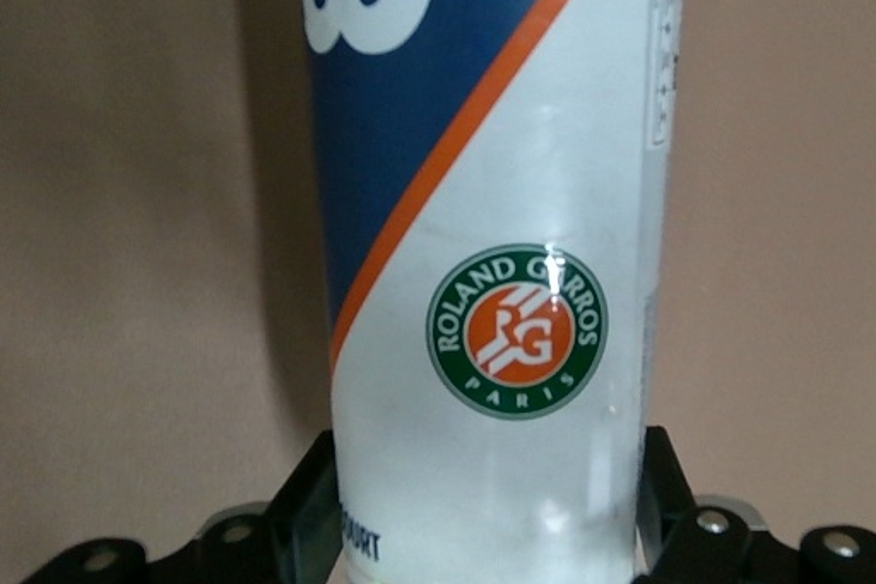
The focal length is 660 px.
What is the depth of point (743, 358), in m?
0.268
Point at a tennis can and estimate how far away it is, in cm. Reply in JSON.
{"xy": [483, 232], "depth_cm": 10.3}
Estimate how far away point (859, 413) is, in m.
0.302
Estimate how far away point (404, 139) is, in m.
0.102
